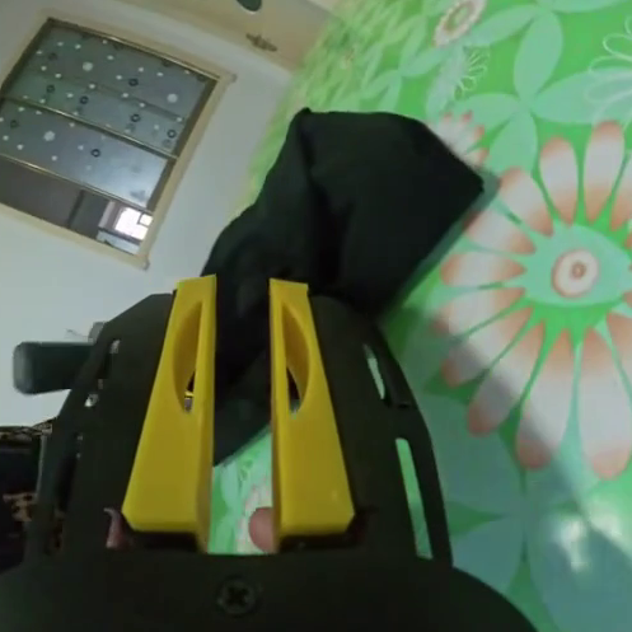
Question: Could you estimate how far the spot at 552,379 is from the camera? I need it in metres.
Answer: 0.11

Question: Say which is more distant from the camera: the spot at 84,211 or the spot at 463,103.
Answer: spot at 84,211

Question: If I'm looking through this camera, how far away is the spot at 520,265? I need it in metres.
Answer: 0.14

